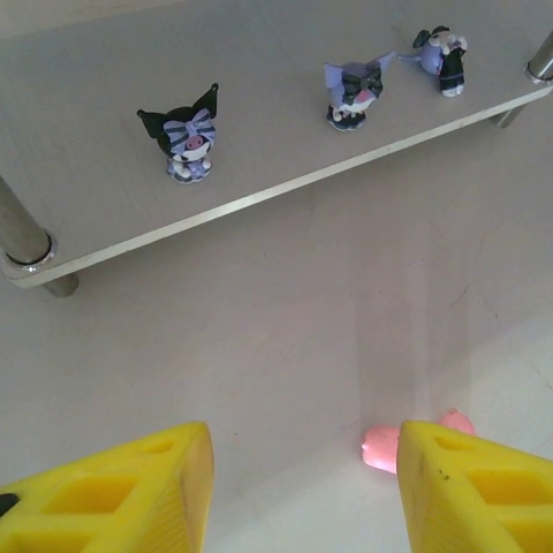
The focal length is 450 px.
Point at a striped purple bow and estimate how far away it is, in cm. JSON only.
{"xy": [177, 131], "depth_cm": 27.6}
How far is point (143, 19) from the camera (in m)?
0.37
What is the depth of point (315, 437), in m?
0.34
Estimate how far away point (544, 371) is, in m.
0.39
